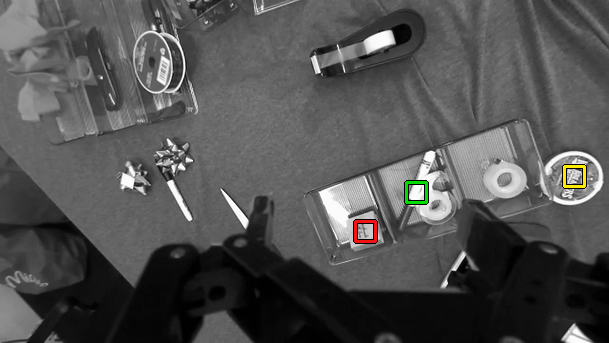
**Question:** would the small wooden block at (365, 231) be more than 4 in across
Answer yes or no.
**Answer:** no

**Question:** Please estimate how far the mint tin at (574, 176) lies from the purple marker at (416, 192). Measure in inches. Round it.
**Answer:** ~9 in

